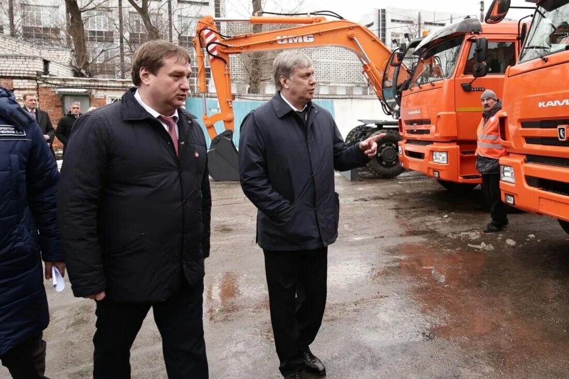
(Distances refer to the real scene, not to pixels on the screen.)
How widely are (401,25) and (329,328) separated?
171 ft

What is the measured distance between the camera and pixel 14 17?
36.6m

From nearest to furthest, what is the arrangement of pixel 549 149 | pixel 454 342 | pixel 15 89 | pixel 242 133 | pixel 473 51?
pixel 242 133 → pixel 454 342 → pixel 549 149 → pixel 473 51 → pixel 15 89

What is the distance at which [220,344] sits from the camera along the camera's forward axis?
128 inches

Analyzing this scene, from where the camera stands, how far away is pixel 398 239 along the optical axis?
18.8 feet

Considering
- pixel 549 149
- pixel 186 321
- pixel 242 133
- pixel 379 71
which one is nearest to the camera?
pixel 186 321

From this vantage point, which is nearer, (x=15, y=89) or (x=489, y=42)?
(x=489, y=42)

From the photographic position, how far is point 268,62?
26.0 m

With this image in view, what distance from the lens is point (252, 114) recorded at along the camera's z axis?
2.63 m

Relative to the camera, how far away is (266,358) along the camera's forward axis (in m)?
3.04

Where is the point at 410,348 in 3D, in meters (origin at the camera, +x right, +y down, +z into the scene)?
(0.83, 1.06, 3.11)

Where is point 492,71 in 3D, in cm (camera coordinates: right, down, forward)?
(301, -171, 691)

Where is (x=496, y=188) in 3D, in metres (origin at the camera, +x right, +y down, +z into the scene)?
(2.63, 0.00, 5.88)

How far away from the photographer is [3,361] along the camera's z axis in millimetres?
2092

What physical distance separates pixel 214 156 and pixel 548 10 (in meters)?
7.37

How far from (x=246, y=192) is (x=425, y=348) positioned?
1.64m

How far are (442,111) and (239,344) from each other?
4.81m

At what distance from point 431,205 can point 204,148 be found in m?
6.02

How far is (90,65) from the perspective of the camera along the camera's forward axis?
31.1 m

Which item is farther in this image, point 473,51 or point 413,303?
point 473,51

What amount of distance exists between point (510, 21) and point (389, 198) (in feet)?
11.1

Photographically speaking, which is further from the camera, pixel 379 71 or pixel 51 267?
pixel 379 71

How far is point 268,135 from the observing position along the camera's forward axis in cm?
252
